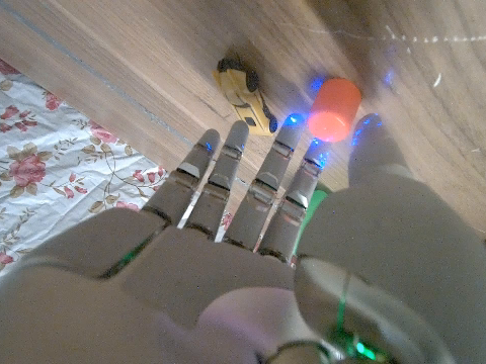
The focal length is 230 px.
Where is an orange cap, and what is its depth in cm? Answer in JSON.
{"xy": [336, 102], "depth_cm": 12.6}
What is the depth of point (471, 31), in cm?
9.0
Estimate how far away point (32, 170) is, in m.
0.449
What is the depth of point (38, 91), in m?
0.462
